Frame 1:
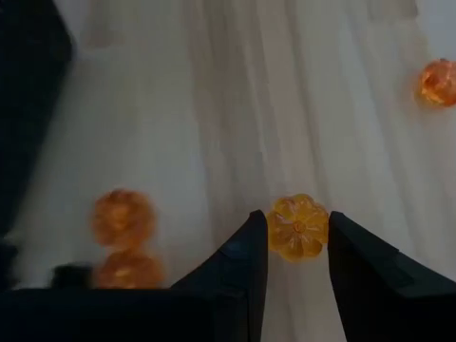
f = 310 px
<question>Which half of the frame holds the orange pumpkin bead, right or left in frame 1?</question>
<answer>left</answer>
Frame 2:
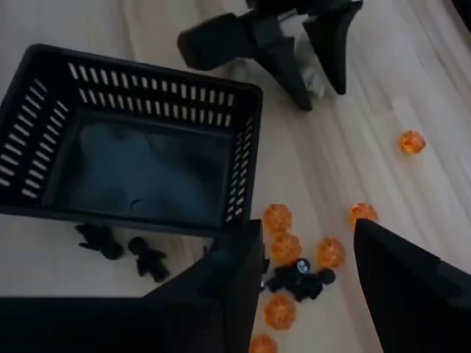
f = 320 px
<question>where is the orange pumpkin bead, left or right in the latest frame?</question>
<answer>right</answer>
